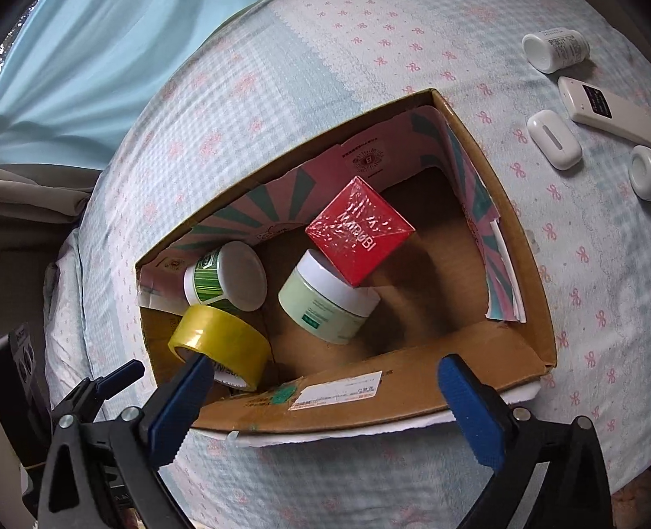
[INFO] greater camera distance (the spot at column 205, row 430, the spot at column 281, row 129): the spot at column 281, row 129
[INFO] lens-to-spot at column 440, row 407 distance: 107 millimetres
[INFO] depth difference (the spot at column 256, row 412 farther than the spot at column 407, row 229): 60 millimetres
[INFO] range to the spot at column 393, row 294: 218 millimetres
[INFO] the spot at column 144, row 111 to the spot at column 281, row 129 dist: 481 millimetres
